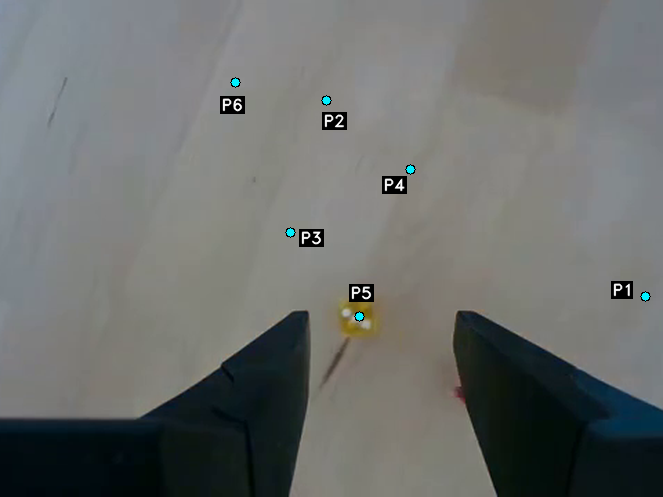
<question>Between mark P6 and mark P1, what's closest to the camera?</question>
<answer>mark P1</answer>
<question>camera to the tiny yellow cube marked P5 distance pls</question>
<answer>20.8 cm</answer>
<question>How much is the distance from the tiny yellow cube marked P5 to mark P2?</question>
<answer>10.5 cm</answer>
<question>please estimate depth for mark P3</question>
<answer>21.4 cm</answer>
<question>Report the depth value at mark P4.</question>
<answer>20.7 cm</answer>
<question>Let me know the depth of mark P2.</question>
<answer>21.6 cm</answer>
